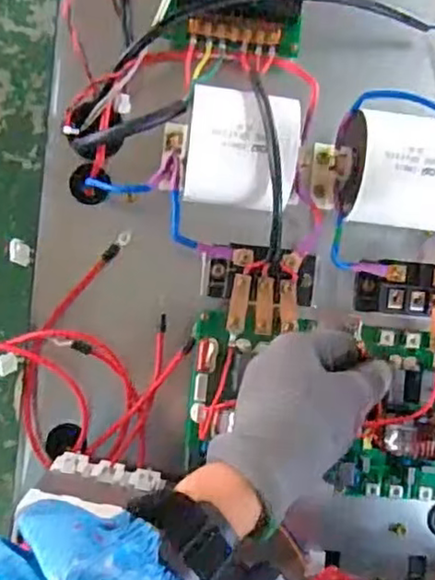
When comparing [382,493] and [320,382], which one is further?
[382,493]

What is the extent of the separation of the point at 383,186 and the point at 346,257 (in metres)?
0.09

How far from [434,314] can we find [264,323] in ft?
0.42

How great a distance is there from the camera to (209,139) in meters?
0.44

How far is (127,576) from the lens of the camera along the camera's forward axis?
26.7cm

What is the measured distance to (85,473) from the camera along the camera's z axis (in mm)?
457

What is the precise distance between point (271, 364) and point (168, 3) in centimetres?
27.0

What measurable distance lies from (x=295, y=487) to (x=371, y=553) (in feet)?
0.73

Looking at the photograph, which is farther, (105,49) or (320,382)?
(105,49)

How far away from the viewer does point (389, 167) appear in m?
0.44

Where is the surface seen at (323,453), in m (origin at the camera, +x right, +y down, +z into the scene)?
(0.057, 0.088, 0.342)

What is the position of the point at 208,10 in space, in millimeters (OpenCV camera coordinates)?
(-5, -195, 474)

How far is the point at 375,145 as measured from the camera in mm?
434

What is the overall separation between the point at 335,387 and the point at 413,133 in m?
0.19

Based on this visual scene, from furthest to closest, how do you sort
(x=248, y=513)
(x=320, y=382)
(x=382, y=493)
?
1. (x=382, y=493)
2. (x=320, y=382)
3. (x=248, y=513)

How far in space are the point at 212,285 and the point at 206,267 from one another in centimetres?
1.5

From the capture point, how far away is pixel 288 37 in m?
0.49

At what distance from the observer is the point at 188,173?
1.452ft

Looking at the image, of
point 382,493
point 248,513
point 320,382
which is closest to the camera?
point 248,513

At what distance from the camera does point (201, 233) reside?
599mm

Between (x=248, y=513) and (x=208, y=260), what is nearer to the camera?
(x=248, y=513)

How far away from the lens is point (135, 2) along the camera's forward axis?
534 mm

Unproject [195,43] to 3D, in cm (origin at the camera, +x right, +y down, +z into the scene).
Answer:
(-1.4, -17.5, 48.1)
